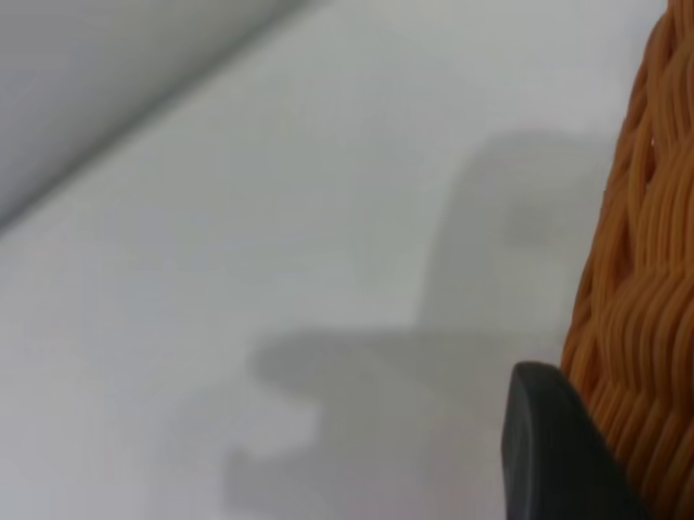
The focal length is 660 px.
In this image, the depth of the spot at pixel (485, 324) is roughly 33 centimeters.
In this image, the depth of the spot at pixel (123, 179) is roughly 36 centimeters.
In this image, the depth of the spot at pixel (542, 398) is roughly 12 centimeters.
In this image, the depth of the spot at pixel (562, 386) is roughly 12 centimeters.
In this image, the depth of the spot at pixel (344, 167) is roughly 36 centimeters.
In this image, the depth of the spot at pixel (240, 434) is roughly 33 centimeters.
